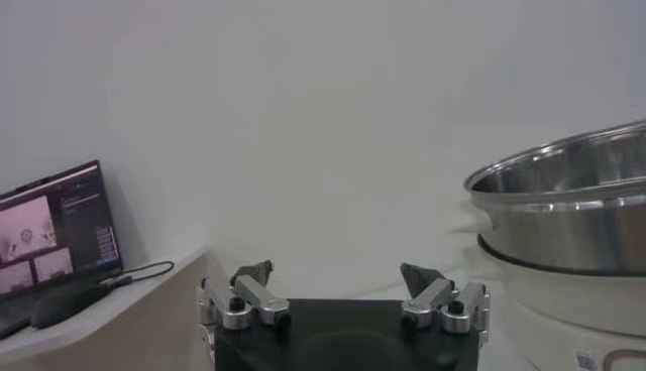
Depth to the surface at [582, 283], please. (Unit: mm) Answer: About 288 millimeters
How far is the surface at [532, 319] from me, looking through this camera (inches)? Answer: About 14.0 inches
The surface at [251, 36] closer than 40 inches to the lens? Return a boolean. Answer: True
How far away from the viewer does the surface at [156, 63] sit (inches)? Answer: About 27.2 inches
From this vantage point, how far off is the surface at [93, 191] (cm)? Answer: About 71.1 centimeters
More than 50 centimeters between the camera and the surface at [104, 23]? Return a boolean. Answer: True
